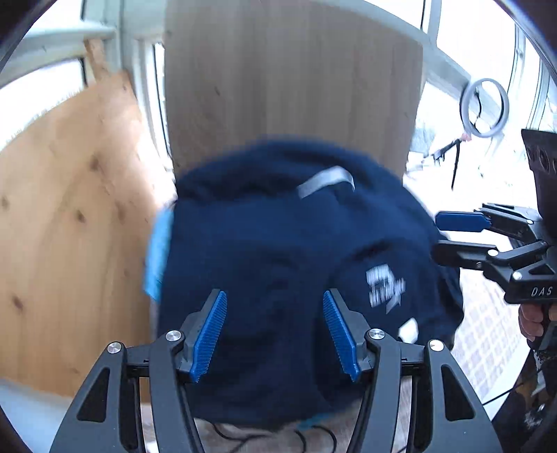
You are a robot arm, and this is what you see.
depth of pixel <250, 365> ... 4.6in.
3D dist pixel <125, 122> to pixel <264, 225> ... 12.0in.
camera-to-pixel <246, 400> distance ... 4.1in.
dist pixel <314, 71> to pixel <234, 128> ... 7.1in.
